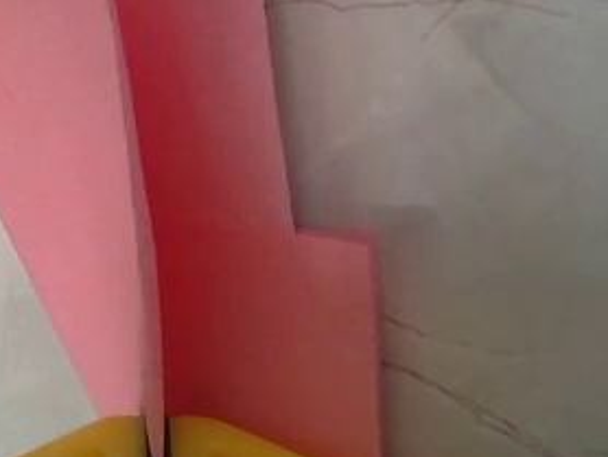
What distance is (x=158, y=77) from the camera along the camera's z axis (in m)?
0.091

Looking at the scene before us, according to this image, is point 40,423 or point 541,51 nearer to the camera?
point 541,51

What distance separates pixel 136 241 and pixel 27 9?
0.032 m

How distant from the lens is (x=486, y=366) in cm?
8.1

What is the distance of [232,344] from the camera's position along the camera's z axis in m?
0.092

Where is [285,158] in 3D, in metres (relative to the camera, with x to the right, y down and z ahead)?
(-0.002, -0.007, 0.087)

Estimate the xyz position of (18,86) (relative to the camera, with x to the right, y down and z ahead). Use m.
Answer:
(-0.036, -0.018, 0.103)

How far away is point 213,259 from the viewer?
0.300 ft

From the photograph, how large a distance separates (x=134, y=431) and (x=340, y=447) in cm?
2.0

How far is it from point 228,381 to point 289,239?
0.017 metres

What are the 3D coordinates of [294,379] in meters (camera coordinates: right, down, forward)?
(-0.001, 0.015, 0.090)

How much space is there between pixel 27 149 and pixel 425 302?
0.053 meters

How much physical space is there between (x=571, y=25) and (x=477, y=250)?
0.068ft

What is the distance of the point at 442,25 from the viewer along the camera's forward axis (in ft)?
0.256

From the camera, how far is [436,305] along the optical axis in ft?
0.271

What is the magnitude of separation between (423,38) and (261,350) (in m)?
0.035

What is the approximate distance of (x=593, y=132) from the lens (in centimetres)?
7.4

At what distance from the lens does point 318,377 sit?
0.088m

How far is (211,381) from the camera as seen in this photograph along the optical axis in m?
0.094

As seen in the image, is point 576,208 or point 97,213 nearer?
point 576,208
